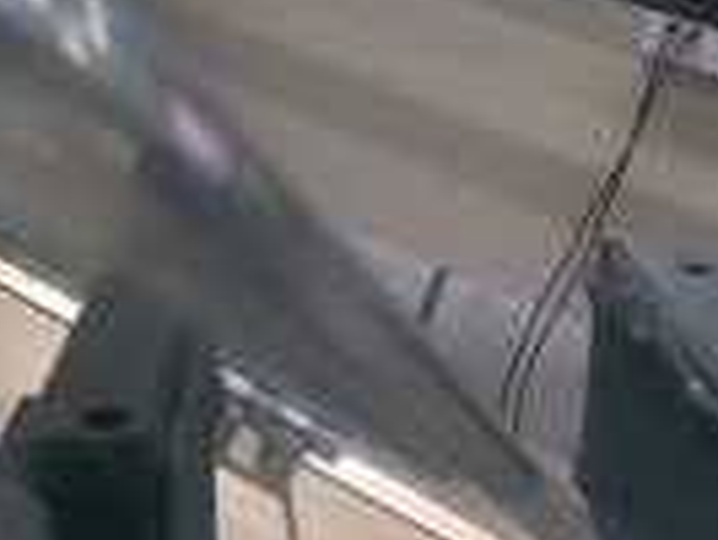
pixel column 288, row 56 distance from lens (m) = 1.53
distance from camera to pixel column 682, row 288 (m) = 0.09
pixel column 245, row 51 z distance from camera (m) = 1.56
